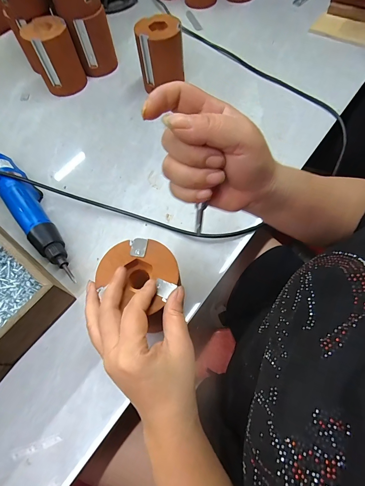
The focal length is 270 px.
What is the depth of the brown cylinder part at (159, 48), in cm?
48.6
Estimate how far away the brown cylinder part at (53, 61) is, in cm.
50.2
